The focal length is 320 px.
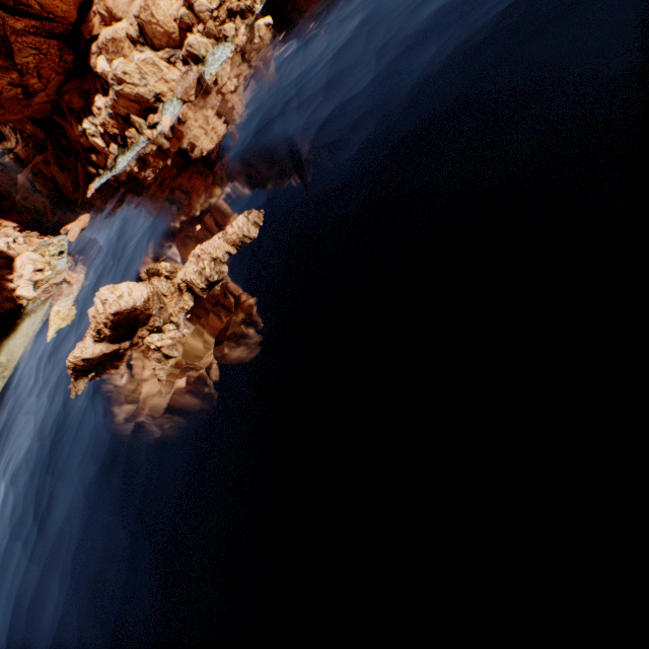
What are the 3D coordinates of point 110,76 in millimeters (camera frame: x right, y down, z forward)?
(-26809, -30992, 40562)

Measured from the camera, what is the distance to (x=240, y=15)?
36.0 m

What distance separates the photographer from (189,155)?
28906 millimetres

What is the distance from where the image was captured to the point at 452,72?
12352mm

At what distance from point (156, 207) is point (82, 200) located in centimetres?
4011

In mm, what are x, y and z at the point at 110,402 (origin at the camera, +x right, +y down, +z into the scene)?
(-11783, 4262, 17828)

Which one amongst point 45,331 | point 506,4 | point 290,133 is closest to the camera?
point 506,4

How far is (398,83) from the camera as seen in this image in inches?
559

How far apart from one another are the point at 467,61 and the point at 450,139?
388 centimetres

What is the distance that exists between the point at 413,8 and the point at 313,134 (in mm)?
7763

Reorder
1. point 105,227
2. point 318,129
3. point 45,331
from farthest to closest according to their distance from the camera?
point 105,227, point 45,331, point 318,129

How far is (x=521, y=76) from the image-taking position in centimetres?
1033

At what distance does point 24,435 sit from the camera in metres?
23.7

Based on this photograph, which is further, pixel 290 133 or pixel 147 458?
pixel 290 133

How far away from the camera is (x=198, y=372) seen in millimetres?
13992

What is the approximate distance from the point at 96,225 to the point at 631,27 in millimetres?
47918

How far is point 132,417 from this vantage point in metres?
15.8

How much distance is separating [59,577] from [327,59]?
2994 cm

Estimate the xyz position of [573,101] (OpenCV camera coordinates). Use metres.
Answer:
(6.82, -6.10, 8.89)

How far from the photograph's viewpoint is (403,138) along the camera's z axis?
12.4 m

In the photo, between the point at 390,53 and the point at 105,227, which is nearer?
the point at 390,53

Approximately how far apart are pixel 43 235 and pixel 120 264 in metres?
45.2

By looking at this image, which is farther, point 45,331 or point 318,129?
point 45,331
